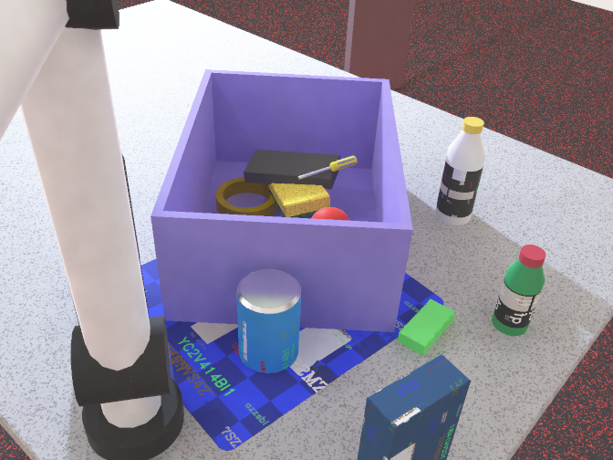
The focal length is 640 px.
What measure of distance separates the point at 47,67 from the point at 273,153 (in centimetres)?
63.2

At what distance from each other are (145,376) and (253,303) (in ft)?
0.485

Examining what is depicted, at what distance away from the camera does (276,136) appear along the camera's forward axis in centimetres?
111.0

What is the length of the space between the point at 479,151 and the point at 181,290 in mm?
482

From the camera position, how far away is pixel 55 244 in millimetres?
954

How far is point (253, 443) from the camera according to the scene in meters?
0.704

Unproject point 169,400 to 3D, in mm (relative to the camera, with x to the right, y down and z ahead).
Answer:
(-149, 185, 702)

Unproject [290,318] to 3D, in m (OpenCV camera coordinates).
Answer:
(-0.018, 0.100, 0.730)

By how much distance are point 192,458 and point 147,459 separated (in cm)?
4.6

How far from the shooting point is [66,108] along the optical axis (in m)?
0.429

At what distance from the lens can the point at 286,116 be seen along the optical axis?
3.563 feet

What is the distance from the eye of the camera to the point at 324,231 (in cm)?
74.1

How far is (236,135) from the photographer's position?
3.648 ft

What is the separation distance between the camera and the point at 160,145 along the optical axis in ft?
3.890

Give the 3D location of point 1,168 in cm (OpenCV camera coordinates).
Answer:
(-52.1, -10.5, 110.5)

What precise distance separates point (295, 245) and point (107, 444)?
292 millimetres

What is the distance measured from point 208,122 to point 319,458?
0.570m

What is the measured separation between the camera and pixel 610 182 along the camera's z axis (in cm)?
114.9
